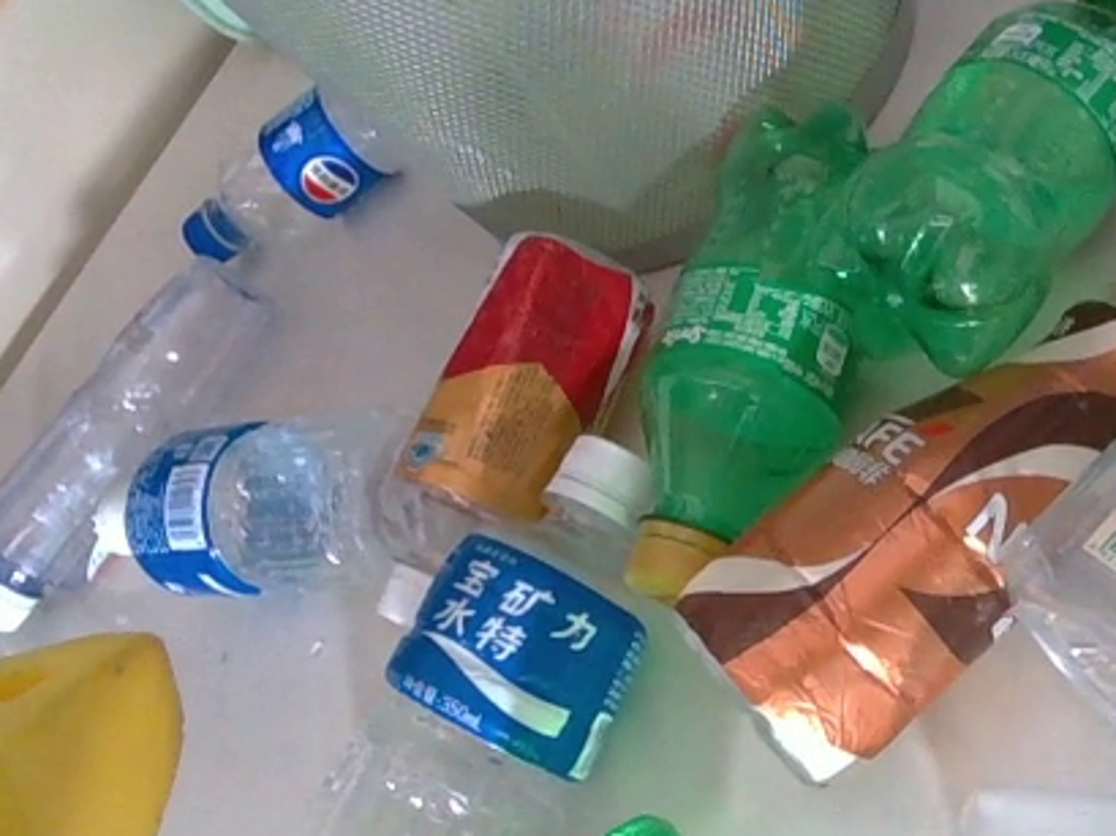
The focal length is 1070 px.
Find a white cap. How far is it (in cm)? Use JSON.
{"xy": [605, 480], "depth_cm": 31.2}
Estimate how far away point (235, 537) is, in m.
0.371
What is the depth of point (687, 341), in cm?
30.3
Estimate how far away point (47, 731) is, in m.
0.075
